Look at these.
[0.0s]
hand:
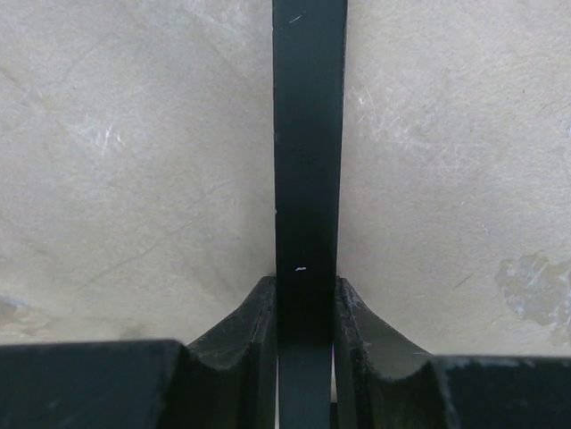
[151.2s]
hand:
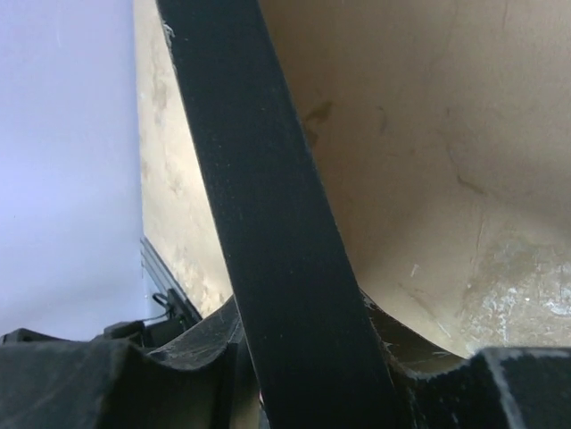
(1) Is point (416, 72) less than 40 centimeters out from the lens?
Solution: yes
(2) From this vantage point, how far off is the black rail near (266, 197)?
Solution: 8.1 centimeters
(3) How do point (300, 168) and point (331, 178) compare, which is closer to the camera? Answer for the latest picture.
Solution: point (300, 168)
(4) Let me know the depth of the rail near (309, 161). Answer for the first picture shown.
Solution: 12.3 centimeters
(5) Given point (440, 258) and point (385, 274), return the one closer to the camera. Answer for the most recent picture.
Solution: point (440, 258)
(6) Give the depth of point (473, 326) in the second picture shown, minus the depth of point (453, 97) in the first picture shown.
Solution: 7.5 centimeters
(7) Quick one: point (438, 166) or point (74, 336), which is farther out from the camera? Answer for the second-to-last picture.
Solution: point (74, 336)
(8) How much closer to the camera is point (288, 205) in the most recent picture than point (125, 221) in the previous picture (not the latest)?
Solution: 6.7 centimeters
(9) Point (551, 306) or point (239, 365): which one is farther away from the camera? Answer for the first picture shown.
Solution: point (551, 306)
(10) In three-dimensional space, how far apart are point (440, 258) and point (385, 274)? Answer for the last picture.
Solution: 4.7 centimeters
